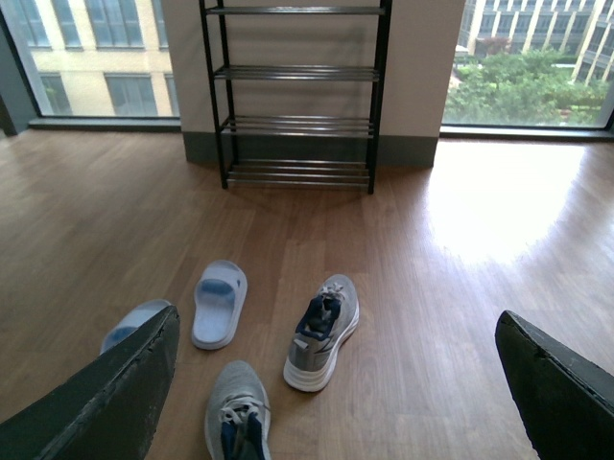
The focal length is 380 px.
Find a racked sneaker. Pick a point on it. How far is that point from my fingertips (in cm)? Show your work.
Where the fingertips would meet: pixel (337, 320), depth ≈ 10.0 cm
Racked sneaker: pixel (329, 321), depth ≈ 66.5 cm
Ahead = object depth − fingertip depth = 66.5 − 10.0 = 56.5 cm
Right of the fingertips ≈ 3.1 cm
Down from the fingertips ≈ 12.9 cm
Distance = √(ahead² + right² + down²) = √(56.5² + 3.1² + 12.9²) = 58.0 cm
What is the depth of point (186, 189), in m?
1.273
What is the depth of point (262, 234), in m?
1.038
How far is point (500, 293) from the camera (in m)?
0.843
